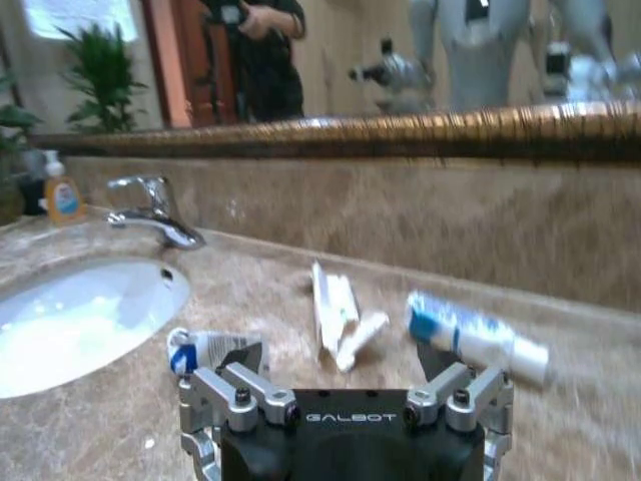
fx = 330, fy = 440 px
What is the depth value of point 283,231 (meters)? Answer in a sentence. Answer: Relative to the camera, point 283,231 sits at a depth of 0.629 m.
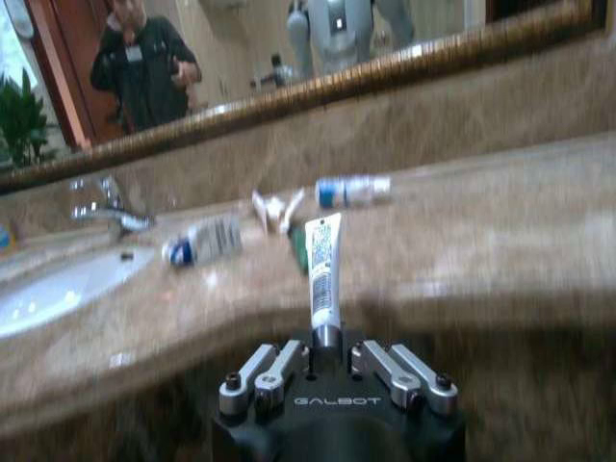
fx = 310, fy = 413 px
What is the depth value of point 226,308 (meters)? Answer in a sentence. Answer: Relative to the camera, point 226,308 sits at a depth of 0.390 m.
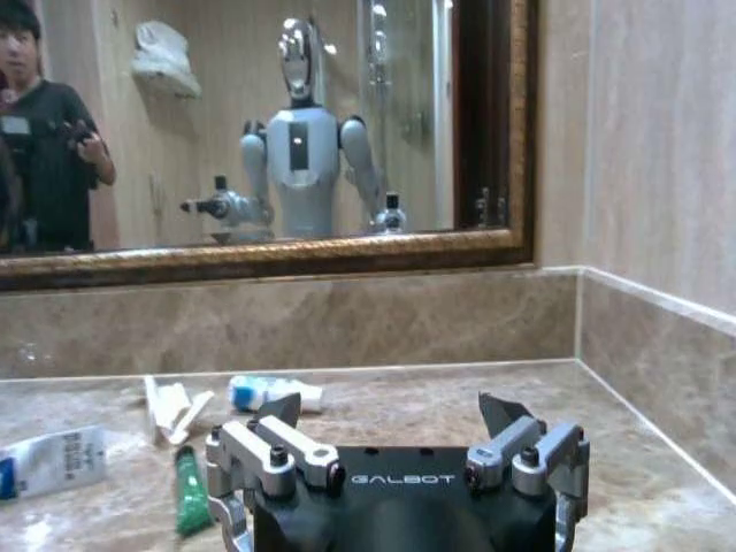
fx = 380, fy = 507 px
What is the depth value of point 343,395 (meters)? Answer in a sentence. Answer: Relative to the camera, point 343,395 sits at a depth of 0.587 m.
